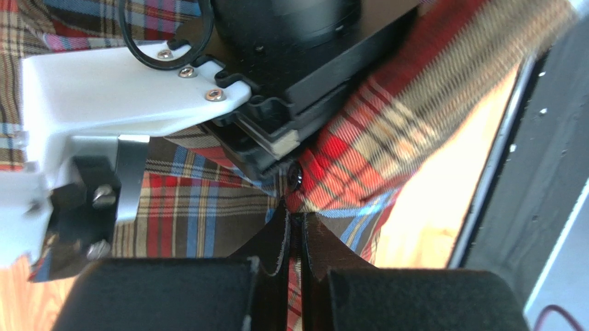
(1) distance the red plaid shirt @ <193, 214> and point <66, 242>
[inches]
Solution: roughly 5.8 inches
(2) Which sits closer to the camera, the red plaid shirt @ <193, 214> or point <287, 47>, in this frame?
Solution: point <287, 47>
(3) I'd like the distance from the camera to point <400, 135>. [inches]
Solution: roughly 4.9 inches
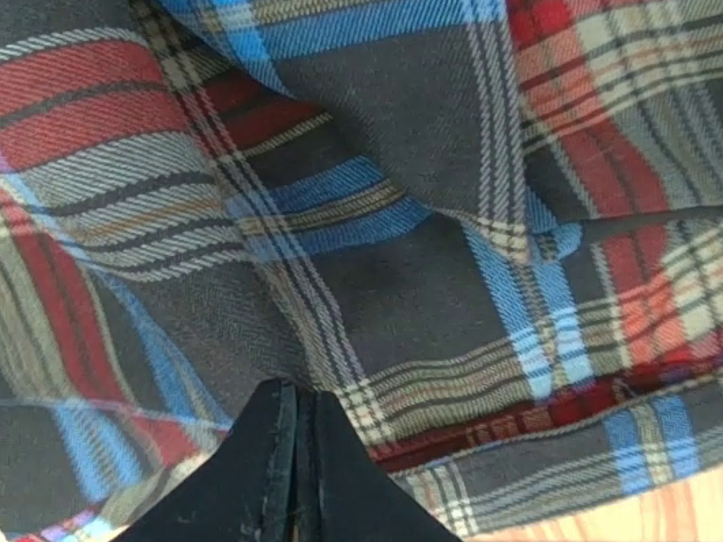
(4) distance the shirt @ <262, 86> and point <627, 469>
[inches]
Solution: roughly 5.3 inches
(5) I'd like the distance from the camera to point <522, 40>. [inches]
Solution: roughly 8.2 inches
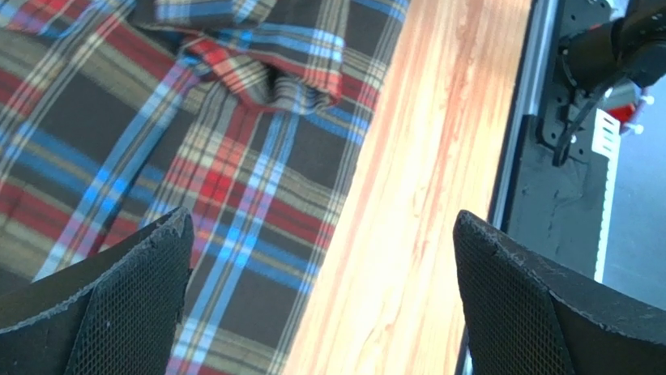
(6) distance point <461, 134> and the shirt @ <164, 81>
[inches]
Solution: roughly 10.5 inches
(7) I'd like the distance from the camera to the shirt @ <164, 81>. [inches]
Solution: roughly 13.2 inches
